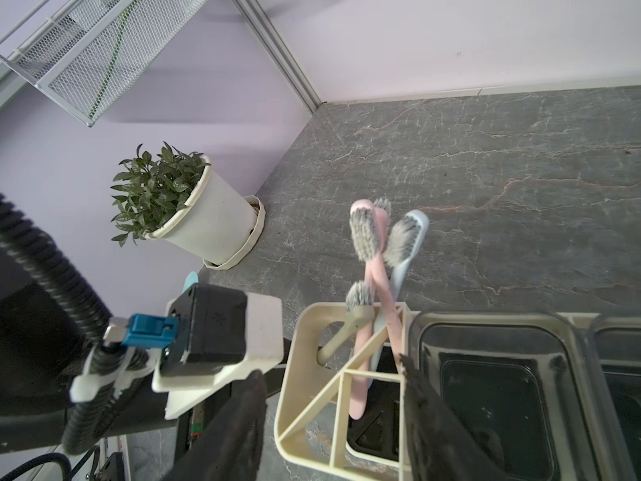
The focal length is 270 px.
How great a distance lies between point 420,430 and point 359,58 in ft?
1.834

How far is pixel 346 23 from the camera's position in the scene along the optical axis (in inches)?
17.79

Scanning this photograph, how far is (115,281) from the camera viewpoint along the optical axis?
0.565 m

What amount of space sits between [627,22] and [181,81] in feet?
2.160

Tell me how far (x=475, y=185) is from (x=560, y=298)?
0.472 ft

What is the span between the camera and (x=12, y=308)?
12.1 cm

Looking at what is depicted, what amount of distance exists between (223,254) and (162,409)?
0.358 m

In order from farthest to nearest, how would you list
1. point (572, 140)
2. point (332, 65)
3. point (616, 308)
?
point (332, 65)
point (572, 140)
point (616, 308)

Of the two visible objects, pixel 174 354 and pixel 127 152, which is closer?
pixel 174 354

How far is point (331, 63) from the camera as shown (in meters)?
0.559

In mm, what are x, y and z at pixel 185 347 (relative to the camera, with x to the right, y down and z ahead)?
(-53, 39, 110)

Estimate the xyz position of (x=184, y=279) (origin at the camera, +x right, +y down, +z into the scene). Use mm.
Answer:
(-313, 83, 640)

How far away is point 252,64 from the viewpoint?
24.04 inches

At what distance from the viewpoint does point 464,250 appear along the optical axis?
11.13 inches

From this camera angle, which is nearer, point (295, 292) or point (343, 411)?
point (343, 411)

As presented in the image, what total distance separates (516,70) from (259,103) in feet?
1.686

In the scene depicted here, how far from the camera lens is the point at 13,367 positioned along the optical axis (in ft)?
0.400

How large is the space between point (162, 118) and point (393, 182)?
0.469 m

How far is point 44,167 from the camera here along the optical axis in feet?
1.520

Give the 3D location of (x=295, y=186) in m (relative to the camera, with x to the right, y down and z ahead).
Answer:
(-0.050, -0.104, 0.547)

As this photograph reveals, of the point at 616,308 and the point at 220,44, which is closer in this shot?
the point at 616,308

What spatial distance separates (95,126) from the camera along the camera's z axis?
1.601ft

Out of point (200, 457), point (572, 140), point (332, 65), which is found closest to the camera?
point (200, 457)
